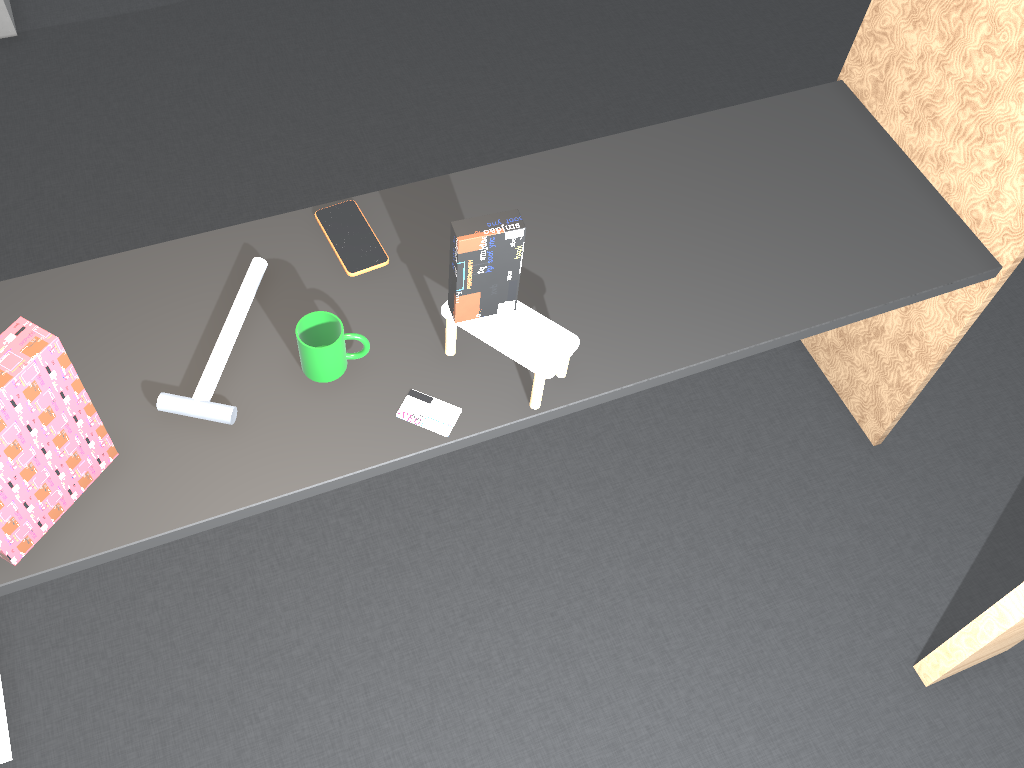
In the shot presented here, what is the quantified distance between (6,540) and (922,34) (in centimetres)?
167.1

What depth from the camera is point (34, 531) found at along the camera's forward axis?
4.284 ft

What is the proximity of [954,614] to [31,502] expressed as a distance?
68.09 inches

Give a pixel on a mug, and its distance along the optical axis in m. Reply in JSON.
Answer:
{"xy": [323, 335], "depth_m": 1.508}

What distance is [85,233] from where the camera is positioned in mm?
2407

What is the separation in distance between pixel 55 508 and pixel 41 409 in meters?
0.186

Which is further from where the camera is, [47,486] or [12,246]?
[12,246]

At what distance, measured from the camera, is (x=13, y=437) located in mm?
1180

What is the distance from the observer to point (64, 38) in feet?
9.154

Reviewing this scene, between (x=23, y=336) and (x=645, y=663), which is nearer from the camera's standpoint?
(x=23, y=336)

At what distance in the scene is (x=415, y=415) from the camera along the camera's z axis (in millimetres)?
1476

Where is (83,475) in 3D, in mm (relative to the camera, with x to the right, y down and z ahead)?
(-583, 125, 1348)

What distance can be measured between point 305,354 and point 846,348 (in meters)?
1.314

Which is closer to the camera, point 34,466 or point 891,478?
point 34,466

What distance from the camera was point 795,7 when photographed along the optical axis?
3130mm

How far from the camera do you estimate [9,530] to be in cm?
125.6

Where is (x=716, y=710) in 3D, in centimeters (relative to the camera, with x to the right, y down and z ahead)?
(38.8, 62.0, 188.2)

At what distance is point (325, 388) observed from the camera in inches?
58.70

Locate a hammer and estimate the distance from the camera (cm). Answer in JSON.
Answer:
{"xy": [218, 358], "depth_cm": 147.7}
